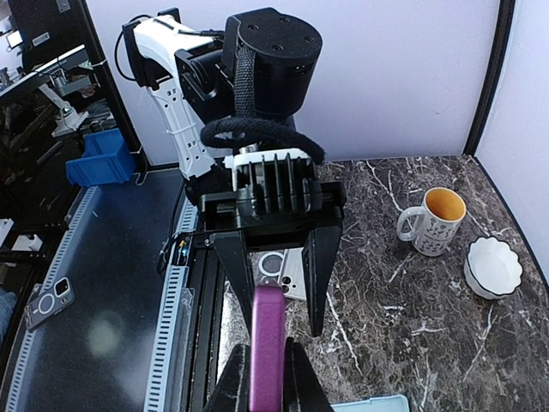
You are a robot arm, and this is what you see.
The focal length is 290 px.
Query: Tell me: point (304, 391) or point (136, 188), which is nearer the camera?
Result: point (304, 391)
Query: Tell me: point (460, 287) or point (497, 350), which is nearer the camera?
Result: point (497, 350)
Query: Tell me: point (280, 240) or point (388, 95), which is nearer the camera?
Result: point (280, 240)
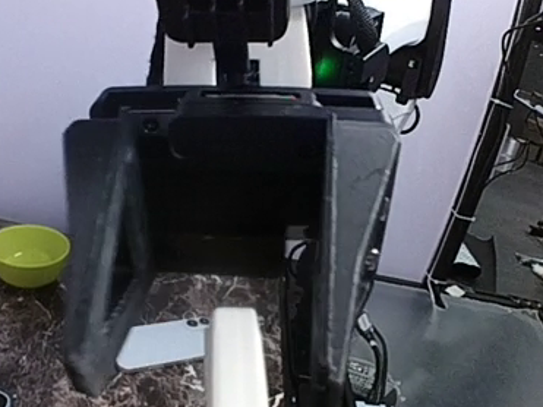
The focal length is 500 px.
Query: Tell me: point (371, 179) or point (488, 73), which is nearer the camera?
Result: point (371, 179)
Query: Tell me: point (324, 79) or point (337, 356), which is nearer the camera?
Result: point (337, 356)
Query: Tell me: point (489, 213) or point (406, 73), which is nearer the camera?
Result: point (406, 73)
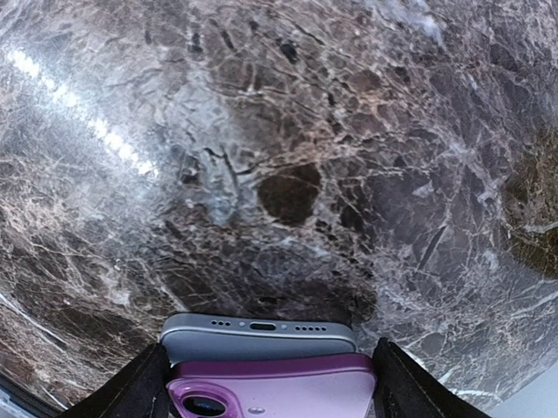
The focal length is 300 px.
Query: Tell me: point (51, 362) or point (236, 230), which is nearer the camera?
Result: point (236, 230)
Query: Tell me: point (424, 363) or point (526, 140), which is nearer the camera?
Result: point (526, 140)
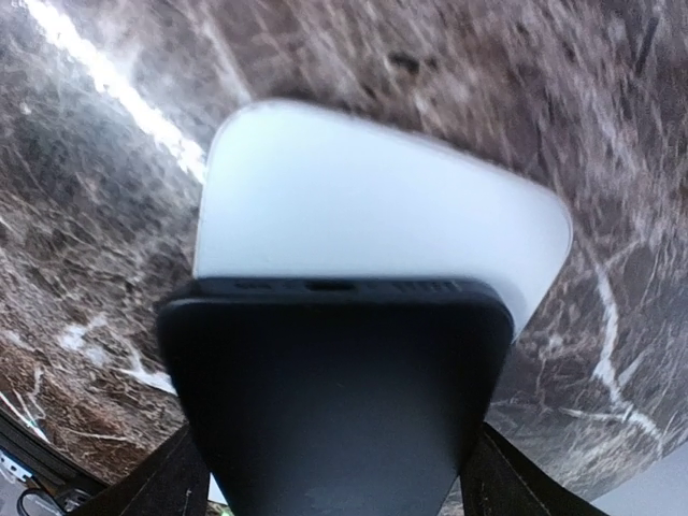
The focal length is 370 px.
Query: Tell me: point (625, 426) or point (213, 311), which is nearer the camera?
Result: point (213, 311)
